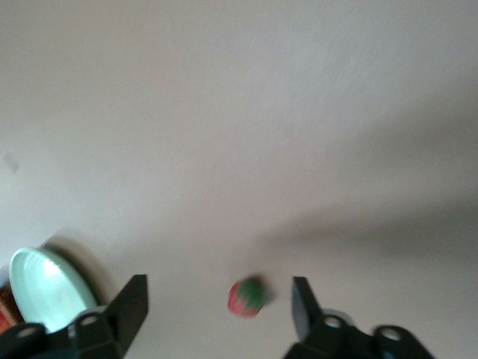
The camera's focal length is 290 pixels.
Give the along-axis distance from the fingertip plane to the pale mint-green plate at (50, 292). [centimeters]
Close to 27.1 centimeters.

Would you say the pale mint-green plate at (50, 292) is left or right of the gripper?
Left, that's it.

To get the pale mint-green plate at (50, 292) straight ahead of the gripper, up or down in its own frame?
The gripper should go down.

